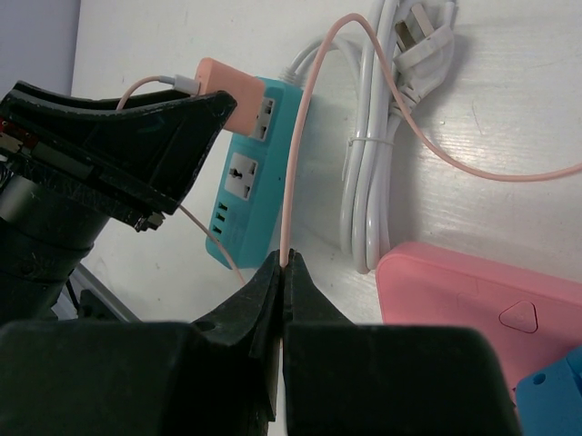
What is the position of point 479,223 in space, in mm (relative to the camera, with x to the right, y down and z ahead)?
(105, 4, 205)

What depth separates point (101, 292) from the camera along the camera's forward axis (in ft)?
1.763

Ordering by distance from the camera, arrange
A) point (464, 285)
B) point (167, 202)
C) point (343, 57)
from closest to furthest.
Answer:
point (464, 285) → point (167, 202) → point (343, 57)

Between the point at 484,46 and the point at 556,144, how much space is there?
70mm

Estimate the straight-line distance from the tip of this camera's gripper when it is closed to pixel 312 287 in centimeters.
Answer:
4.8

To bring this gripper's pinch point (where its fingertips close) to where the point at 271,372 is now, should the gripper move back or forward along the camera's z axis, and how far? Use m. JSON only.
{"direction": "back", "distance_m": 0.100}

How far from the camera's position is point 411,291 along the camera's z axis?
7.19 inches

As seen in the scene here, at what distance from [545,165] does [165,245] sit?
1.259ft

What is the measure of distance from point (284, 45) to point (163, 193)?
0.173 m

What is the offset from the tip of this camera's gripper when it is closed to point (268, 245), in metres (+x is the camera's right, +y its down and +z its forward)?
(-0.019, 0.006, 0.152)

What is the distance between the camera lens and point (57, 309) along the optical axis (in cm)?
66.9

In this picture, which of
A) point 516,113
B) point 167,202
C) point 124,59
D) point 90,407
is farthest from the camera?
point 124,59

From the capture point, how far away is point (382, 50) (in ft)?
0.660

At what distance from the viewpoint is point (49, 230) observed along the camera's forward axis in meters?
0.198

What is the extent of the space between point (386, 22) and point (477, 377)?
21.1 cm

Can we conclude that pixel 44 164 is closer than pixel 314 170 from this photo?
Yes

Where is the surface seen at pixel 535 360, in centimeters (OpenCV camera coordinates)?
(10.4, 6.3, 15.5)

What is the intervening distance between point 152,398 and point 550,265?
0.209 metres

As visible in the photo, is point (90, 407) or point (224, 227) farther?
point (224, 227)

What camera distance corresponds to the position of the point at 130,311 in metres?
0.487

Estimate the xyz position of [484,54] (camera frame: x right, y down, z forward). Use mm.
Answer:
(108, -94, 205)

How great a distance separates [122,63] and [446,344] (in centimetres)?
60.7

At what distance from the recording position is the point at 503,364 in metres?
0.163

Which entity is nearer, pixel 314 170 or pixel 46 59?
pixel 314 170

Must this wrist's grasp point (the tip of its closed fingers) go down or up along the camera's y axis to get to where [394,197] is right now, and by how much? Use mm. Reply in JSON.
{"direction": "up", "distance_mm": 31}

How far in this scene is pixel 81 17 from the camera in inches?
24.91

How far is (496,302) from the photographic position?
0.162 meters
